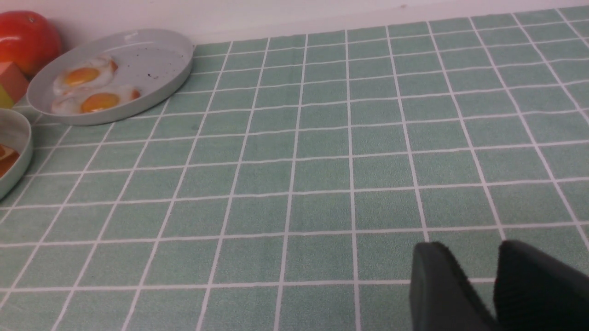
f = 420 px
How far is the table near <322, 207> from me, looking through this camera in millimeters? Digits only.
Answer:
311
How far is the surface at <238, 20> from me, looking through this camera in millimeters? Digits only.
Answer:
543
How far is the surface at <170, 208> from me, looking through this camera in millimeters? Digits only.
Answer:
333
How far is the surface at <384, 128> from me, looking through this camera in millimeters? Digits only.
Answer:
370
